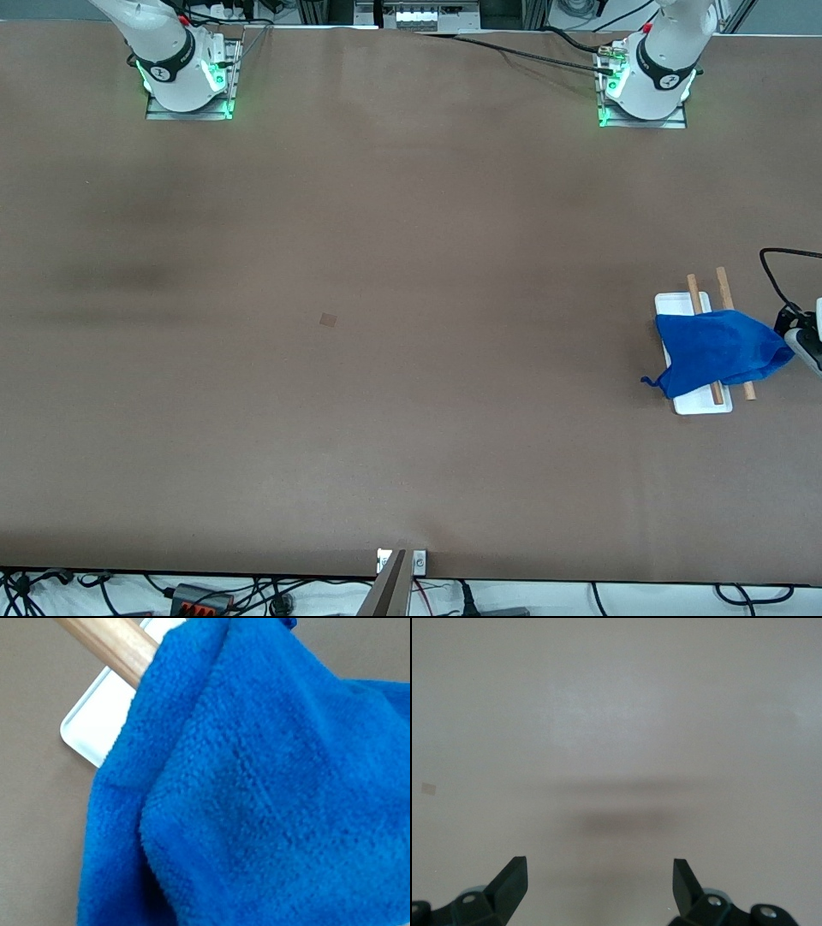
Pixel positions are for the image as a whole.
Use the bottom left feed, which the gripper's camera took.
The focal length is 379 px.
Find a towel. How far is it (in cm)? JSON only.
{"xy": [277, 812], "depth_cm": 10.7}
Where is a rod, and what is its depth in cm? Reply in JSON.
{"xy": [94, 627], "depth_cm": 10.4}
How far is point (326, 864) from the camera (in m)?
0.109
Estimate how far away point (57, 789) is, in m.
0.237
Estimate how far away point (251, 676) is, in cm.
10.6
